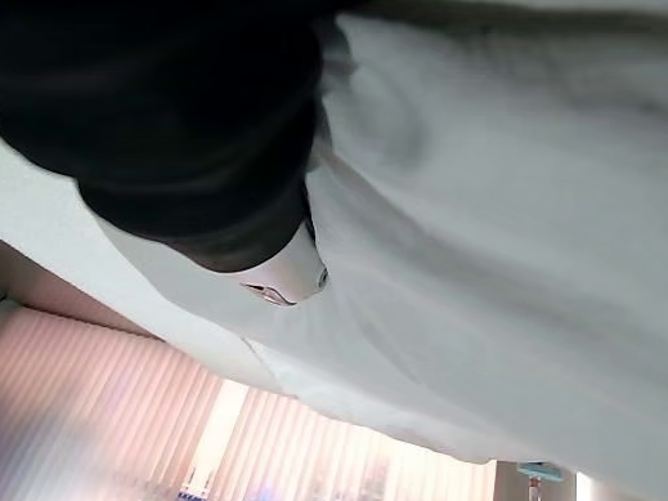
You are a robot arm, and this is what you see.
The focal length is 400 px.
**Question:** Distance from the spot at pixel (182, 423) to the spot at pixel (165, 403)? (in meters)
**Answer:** 0.14 m

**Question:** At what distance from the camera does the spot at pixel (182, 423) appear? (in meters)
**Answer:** 2.04 m

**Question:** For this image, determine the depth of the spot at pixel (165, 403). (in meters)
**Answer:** 2.10 m

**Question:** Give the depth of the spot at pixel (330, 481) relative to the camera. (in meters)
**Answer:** 1.87 m

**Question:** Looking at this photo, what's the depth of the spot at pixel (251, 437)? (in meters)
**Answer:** 1.99 m

